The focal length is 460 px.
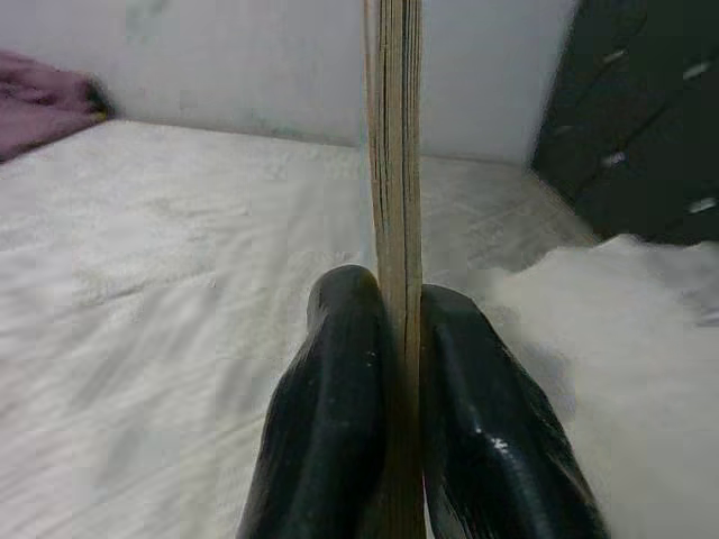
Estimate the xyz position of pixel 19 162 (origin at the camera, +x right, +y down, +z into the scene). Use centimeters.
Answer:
(-74.7, -23.4, 98.6)

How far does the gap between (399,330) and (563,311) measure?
20.51 inches

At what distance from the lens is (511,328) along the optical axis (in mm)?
608

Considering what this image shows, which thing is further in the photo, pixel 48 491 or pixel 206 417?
pixel 206 417

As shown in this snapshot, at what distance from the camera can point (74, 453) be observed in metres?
0.427

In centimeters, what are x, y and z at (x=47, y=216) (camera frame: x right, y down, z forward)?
(-56.1, -9.5, 80.5)

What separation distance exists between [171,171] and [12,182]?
29.7 cm

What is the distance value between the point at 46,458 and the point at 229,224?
50.7cm

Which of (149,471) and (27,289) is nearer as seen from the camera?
(149,471)

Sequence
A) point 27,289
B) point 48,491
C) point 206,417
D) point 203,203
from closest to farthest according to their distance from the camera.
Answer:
point 48,491
point 206,417
point 27,289
point 203,203

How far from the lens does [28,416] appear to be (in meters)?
0.456

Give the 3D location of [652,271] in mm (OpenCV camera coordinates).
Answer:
(345, 2, 539)

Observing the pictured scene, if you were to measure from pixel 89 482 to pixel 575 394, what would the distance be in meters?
0.463

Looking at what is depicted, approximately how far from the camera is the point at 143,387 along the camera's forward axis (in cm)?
50.1

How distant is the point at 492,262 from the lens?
846 mm

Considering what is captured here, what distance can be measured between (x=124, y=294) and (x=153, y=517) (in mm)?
346

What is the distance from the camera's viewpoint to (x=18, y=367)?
507 millimetres

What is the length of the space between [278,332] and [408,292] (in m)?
0.540

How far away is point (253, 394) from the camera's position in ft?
1.678

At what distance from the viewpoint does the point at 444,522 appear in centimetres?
6.6

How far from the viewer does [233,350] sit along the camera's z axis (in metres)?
0.567

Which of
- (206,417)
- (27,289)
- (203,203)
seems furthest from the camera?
(203,203)

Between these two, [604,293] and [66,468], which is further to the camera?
[604,293]
